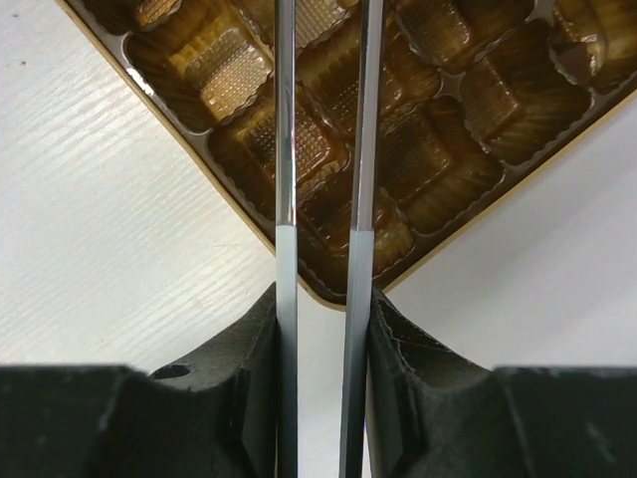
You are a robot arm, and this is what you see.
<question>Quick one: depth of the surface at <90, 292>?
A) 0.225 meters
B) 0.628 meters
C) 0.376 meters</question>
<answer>A)</answer>
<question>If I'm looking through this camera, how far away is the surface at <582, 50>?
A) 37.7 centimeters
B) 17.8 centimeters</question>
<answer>B)</answer>
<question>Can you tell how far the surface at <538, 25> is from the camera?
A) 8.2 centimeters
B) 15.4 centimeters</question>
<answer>B)</answer>
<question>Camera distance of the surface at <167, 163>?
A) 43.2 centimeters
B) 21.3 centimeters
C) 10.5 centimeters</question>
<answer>B)</answer>
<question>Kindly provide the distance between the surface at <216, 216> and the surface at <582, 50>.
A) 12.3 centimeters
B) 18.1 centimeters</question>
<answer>B)</answer>
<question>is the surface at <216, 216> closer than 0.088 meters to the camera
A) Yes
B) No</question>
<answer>B)</answer>
